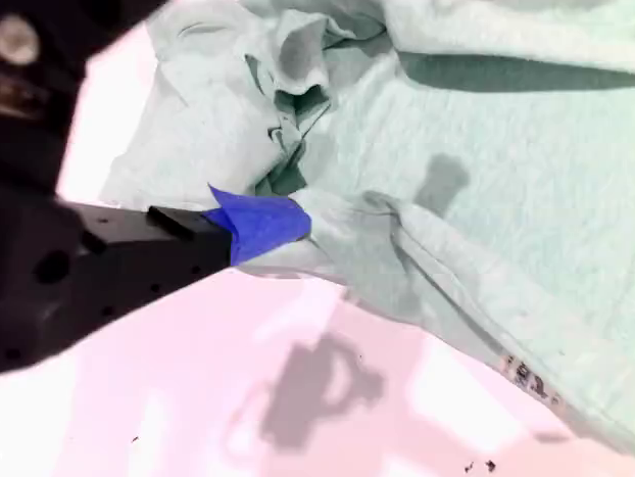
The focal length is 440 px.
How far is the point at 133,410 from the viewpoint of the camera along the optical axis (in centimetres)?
23.8

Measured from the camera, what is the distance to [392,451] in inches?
5.91

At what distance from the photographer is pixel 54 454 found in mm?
272

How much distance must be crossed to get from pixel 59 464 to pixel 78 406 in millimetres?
39

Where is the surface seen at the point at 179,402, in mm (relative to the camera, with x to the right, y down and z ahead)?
(-65, 86, 218)

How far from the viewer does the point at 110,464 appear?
24.4 centimetres

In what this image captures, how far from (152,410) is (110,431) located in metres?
0.037

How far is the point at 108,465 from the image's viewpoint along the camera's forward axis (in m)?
0.245

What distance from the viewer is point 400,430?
14.9cm

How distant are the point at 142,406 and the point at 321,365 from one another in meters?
0.117

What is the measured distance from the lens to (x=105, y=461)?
9.71 inches

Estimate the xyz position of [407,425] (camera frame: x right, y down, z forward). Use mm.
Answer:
(30, 68, 148)

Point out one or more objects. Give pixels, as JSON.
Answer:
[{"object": "tshirt", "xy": [503, 200]}]

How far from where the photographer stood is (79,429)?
26.2 cm
